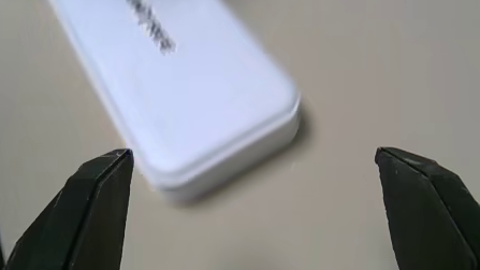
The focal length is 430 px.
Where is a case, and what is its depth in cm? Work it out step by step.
Position in the image: (170, 65)
Edge pixels: (96, 91), (234, 15)
Apparent span = √((234 - 96)² + (91 - 15)²) = 158 px
Actual span ≈ 8.9 cm
Depth = focal length × actual span / apparent span = 430 × 8.9 / 158 = 24.2 cm
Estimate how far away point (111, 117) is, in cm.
24.0
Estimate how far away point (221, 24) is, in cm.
23.7
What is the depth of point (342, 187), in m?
0.203
